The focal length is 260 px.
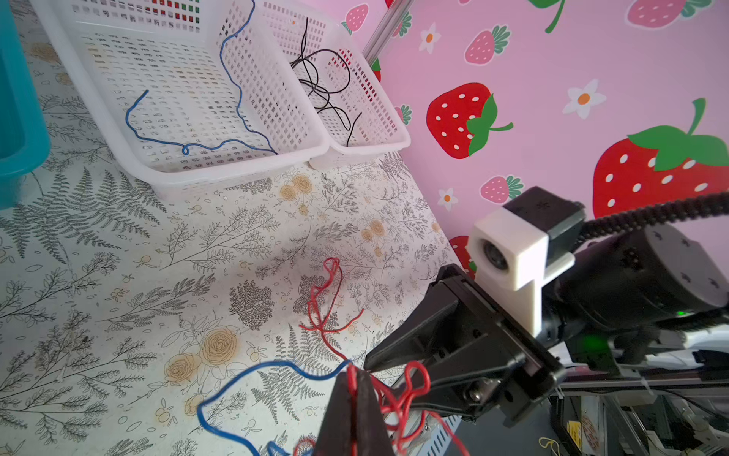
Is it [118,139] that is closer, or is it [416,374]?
[416,374]

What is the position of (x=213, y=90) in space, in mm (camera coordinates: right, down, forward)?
(-241, -239, 438)

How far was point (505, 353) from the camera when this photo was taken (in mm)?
156

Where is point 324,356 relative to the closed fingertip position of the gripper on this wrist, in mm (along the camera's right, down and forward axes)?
(-43, 110, 280)

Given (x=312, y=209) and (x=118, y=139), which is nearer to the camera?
(x=118, y=139)

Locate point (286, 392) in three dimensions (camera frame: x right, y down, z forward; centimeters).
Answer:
(-8.6, 18.3, 32.7)

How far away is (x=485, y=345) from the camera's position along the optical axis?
0.162m

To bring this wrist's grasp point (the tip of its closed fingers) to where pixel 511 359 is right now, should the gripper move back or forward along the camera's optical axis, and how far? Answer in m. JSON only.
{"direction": "forward", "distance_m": 0.060}

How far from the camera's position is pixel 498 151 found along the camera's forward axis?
630mm

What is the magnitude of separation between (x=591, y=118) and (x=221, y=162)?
2.282ft

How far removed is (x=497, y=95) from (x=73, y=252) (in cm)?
78.9

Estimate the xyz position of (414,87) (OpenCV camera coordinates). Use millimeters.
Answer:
(174, -412, 738)

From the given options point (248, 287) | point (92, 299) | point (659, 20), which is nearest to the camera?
point (92, 299)

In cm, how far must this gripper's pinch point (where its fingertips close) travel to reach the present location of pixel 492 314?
13.1

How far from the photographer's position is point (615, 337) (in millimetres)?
180

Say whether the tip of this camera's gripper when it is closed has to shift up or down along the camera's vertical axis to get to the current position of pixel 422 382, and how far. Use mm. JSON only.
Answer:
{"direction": "down", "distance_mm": 31}

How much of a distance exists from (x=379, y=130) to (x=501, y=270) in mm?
539

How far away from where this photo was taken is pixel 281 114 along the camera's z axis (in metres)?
0.431

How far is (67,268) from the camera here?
0.256 meters

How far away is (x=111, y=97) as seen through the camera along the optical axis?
338mm

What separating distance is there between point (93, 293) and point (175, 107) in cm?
26.9

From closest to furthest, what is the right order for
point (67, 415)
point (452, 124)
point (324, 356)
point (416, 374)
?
point (416, 374) → point (67, 415) → point (324, 356) → point (452, 124)

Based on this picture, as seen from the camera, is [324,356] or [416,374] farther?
[324,356]

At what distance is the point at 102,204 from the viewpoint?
294 millimetres

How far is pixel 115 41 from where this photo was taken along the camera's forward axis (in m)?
0.374

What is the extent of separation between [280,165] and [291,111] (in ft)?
0.464

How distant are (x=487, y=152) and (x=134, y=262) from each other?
726mm
